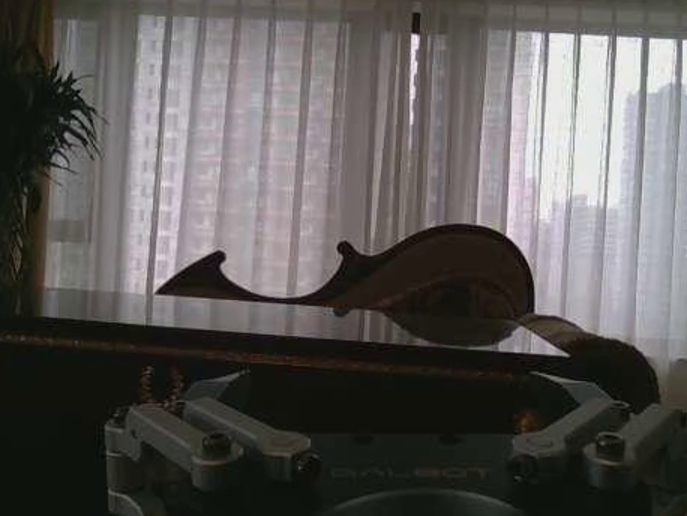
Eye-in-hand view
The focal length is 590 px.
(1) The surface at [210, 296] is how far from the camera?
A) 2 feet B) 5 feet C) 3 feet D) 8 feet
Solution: D) 8 feet
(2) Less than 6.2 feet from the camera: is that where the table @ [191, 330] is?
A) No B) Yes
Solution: B) Yes
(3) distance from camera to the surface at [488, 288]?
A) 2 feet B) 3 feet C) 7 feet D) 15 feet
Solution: C) 7 feet
